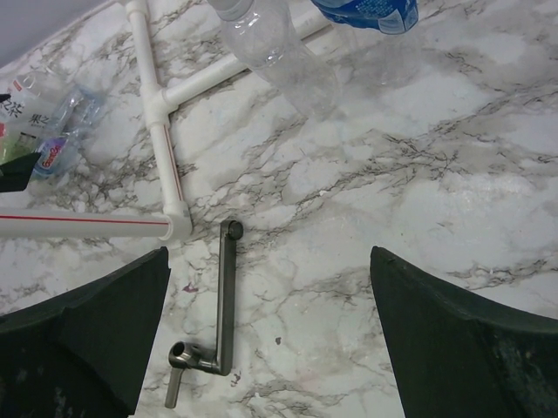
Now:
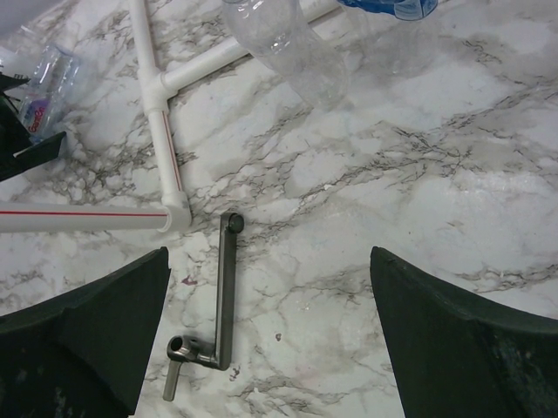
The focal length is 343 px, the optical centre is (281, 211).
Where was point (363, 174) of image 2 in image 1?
[356, 180]
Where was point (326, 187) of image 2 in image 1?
[321, 193]
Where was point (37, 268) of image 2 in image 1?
[39, 281]
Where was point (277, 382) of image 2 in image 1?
[278, 386]
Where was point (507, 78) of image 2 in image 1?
[488, 86]
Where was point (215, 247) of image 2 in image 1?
[216, 255]
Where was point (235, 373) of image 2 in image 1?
[236, 378]
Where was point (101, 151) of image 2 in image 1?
[104, 164]
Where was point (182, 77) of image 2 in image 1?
[183, 92]
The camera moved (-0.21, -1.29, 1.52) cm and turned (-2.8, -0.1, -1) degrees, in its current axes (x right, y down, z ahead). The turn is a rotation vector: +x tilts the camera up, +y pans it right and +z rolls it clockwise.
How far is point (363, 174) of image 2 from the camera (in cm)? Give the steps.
Match in image 1: (356, 180)
Lens distortion: small
With the camera's turn undone = (356, 180) rotated by (2.8, 0.1, 1) degrees = (358, 164)
Parallax in y = 164 - 174 = -10 px
Pixels from centre = 164 - 211 = -47 px
Depth = (focal length × move down - pixels from centre × move ahead) / parallax = (343 × (-1.29) - (-47) × 1.52) / (-10) = (-442.47 - (-71.44)) / (-10) = -371.03 / (-10) = 37.1 cm
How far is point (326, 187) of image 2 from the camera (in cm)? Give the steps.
Match in image 1: (321, 193)
Lens distortion: small
With the camera's turn undone = (321, 193) rotated by (2.8, 0.1, 1) degrees = (322, 177)
Parallax in y = 177 - 187 = -10 px
Pixels from centre = 177 - 211 = -34 px
Depth = (focal length × move down - pixels from centre × move ahead) / parallax = (343 × (-1.29) - (-34) × 1.52) / (-10) = (-442.47 - (-51.68)) / (-10) = -390.79 / (-10) = 39.1 cm
